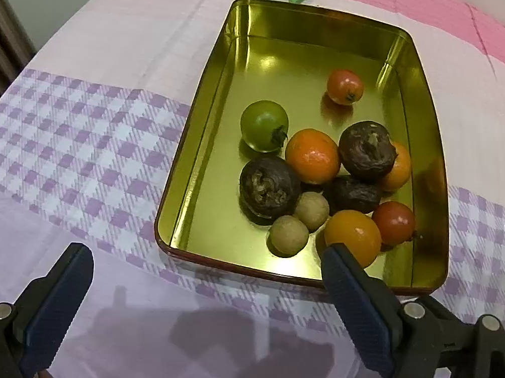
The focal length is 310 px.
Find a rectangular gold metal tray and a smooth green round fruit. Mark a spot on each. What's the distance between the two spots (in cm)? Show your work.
Rectangular gold metal tray: pixel (277, 51), depth ≈ 28.7 cm
Smooth green round fruit: pixel (263, 122), depth ≈ 20.9 cm
Offset across the image ≈ 8.7 cm
Depth offset = 28.7 − 20.9 = 7.8 cm
Distance = √(offset across the image² + depth offset²) = √(8.7² + 7.8²) = 11.7 cm
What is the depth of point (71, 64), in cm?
30.8
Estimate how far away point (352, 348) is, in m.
0.16
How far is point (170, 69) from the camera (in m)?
0.29
